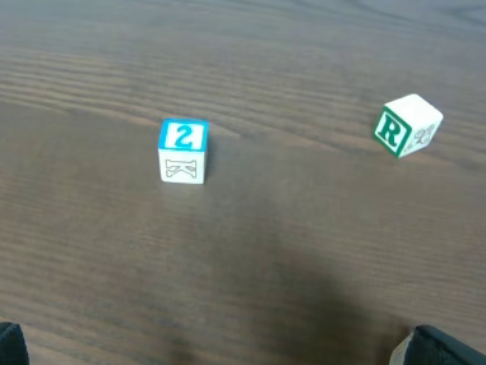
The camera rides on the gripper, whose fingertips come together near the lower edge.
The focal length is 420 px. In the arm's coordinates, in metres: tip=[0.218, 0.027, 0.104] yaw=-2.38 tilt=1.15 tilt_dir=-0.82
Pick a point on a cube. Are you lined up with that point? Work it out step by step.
Cube: pixel (185, 132)
Going straight down, the gripper lands: below the image
Offset right in the image ~ -0.014 m
Offset up in the image ~ 0.168 m
Image right, in the arm's axes = (cos(yaw), sin(yaw)) = (cos(-2.38), sin(-2.38)) = (-0.724, -0.690)
Image up, in the arm's axes = (-sin(yaw), cos(yaw)) = (0.690, -0.724)
Move = offset right * image right + offset up * image up = -0.014 * (-0.724, -0.690) + 0.168 * (0.690, -0.724) = (0.126, -0.112) m
Goal = tip + move = (0.218, 0.027) + (0.126, -0.112) = (0.344, -0.085) m
Distance to move = sqrt(0.126**2 + (-0.112)**2) = 0.169 m
Lined up (within 0.02 m)? 0.169 >= 0.02, so no
